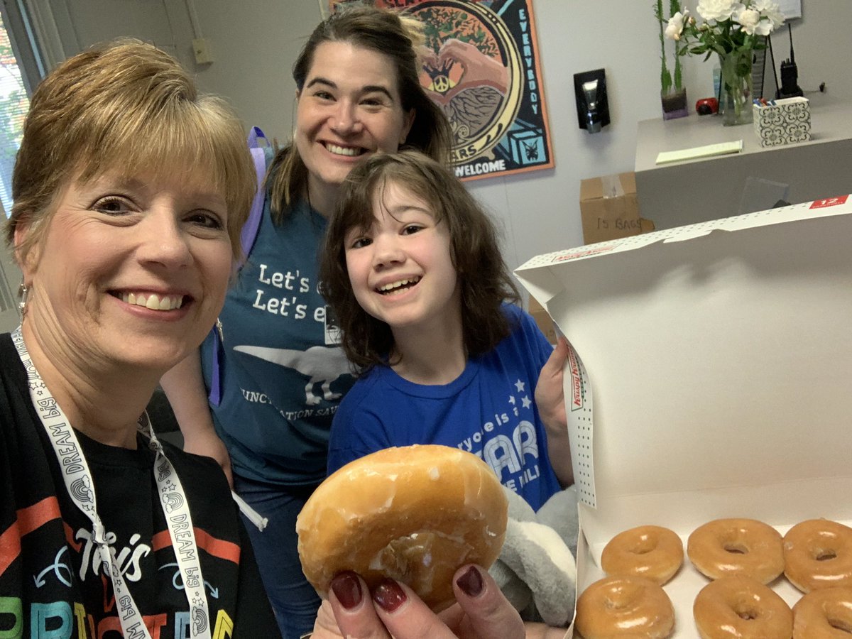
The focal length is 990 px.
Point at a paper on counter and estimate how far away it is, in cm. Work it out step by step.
Pixel: (700, 152)
Endpoints: (657, 158), (742, 145)
Apparent size = √((742 - 657)² + (158 - 145)²) = 86 px
Actual size ≈ 19.7 cm
Distance from the camera = focal length · actual size / apparent size = 990 · 19.7 / 86 = 226.8 cm
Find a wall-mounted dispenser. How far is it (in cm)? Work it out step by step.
Pixel: (591, 99)
Endpoints: (589, 71), (593, 132)
Apparent size = √((593 - 589)² + (132 - 71)²) = 61 px
Actual size ≈ 26.0 cm
Distance from the camera = focal length · actual size / apparent size = 990 · 26.0 / 61 = 422.0 cm
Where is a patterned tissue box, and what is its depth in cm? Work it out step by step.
Pixel: (783, 122)
Endpoints: (754, 128), (809, 115)
Apparent size = √((809 - 754)² + (128 - 115)²) = 57 px
Actual size ≈ 12.6 cm
Distance from the camera = focal length · actual size / apparent size = 990 · 12.6 / 57 = 218.8 cm
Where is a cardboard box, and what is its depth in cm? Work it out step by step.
Pixel: (610, 208)
Endpoints: (601, 177), (618, 237)
Apparent size = √((618 - 601)² + (237 - 177)²) = 62 px
Actual size ≈ 25.5 cm
Distance from the camera = focal length · actual size / apparent size = 990 · 25.5 / 62 = 407.2 cm
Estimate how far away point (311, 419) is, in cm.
240.6
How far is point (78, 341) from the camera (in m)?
1.667
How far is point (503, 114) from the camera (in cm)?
433.8
